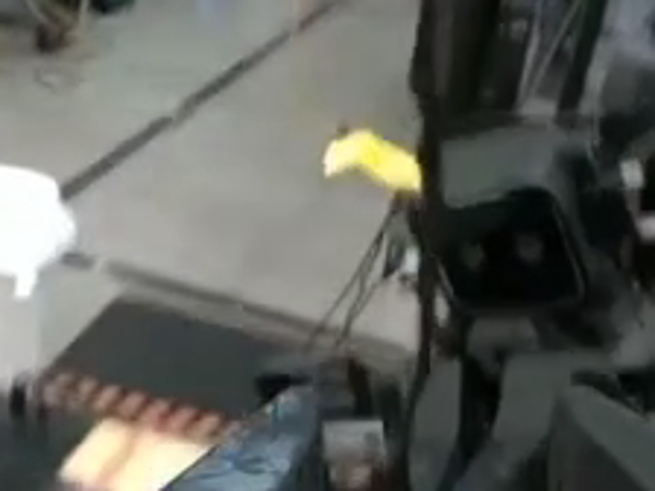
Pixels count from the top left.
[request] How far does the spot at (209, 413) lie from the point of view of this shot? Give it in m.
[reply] 2.2m
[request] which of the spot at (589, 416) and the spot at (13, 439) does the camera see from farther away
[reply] The spot at (13, 439)
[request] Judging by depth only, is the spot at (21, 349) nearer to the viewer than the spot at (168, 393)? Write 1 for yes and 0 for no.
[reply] 1
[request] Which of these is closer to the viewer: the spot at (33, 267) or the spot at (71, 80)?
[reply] The spot at (33, 267)
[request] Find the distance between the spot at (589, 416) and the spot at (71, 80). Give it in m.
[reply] 4.2m
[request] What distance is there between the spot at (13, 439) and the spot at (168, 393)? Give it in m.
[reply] 1.0m
